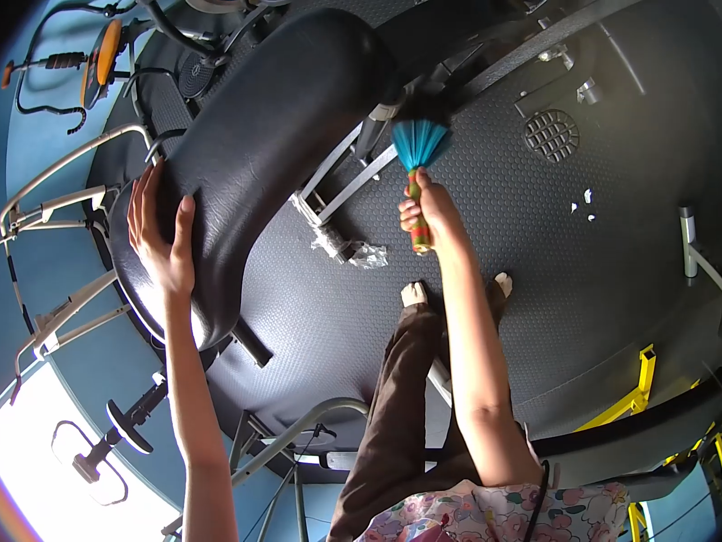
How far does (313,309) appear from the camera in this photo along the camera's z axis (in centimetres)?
110.1

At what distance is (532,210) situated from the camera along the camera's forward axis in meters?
0.747

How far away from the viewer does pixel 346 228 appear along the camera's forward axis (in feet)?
3.071

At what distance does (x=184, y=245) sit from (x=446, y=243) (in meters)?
0.262

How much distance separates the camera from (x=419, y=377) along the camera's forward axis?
2.088ft

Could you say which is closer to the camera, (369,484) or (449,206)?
(449,206)

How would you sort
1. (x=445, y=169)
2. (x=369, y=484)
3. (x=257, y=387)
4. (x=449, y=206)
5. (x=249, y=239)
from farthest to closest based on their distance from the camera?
1. (x=257, y=387)
2. (x=445, y=169)
3. (x=369, y=484)
4. (x=449, y=206)
5. (x=249, y=239)

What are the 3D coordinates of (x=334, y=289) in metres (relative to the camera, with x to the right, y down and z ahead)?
(-0.098, 0.067, 1.033)

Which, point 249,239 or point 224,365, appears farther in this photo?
point 224,365

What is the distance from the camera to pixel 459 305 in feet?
0.957

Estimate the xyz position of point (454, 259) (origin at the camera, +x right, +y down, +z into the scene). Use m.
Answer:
(0.101, -0.012, 0.290)

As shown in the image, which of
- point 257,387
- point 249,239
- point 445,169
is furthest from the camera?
point 257,387

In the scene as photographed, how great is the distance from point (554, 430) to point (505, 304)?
103.1 centimetres

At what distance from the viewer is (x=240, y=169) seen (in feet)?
0.587

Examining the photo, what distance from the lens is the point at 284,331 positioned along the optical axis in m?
1.198

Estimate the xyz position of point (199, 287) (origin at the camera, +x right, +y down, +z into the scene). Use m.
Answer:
(-0.169, 0.019, 0.255)

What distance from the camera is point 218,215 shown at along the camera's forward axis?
203mm

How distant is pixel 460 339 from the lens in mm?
294

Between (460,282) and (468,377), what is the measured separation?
10.9 centimetres

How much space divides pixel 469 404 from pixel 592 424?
86.1 centimetres

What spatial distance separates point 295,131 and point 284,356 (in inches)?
49.40

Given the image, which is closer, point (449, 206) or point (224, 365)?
point (449, 206)

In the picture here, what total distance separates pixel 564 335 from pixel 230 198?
115.4cm
